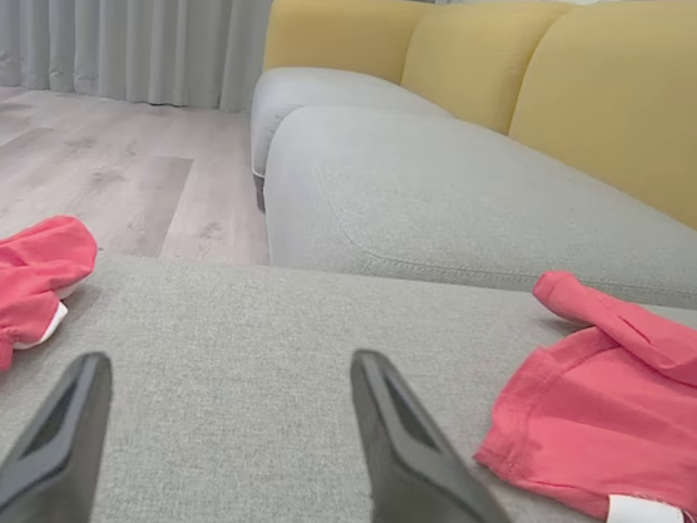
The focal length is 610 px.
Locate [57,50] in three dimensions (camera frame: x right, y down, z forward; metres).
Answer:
(-1.662, -1.225, 3.399)

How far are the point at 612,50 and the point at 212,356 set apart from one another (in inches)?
51.05

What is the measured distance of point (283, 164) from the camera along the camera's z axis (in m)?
1.288

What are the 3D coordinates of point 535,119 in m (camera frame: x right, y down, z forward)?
(0.445, -0.340, 1.644)

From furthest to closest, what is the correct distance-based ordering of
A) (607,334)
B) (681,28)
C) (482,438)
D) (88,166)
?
(88,166) → (681,28) → (607,334) → (482,438)

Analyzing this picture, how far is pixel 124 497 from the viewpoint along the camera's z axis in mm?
220

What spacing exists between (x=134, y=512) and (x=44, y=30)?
3.820 metres

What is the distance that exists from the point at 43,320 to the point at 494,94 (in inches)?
68.07

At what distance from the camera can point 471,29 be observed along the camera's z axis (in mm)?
2130

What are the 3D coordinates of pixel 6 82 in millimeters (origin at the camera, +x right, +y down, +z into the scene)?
(-1994, -1075, 3409)

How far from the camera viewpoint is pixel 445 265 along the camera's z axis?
69.8 cm

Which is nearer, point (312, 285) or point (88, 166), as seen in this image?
point (312, 285)

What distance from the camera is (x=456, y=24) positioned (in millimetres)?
2283

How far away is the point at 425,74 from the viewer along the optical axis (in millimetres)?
2497

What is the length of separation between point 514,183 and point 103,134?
2.115m

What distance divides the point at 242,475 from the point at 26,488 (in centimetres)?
18.4

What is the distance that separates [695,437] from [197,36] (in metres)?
3.603

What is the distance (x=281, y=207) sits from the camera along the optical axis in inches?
45.65

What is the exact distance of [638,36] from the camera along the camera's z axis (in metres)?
1.315

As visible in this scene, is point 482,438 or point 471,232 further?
point 471,232

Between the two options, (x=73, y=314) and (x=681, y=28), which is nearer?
(x=73, y=314)

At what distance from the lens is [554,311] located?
44.2 centimetres

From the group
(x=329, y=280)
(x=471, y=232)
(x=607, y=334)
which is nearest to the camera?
(x=607, y=334)
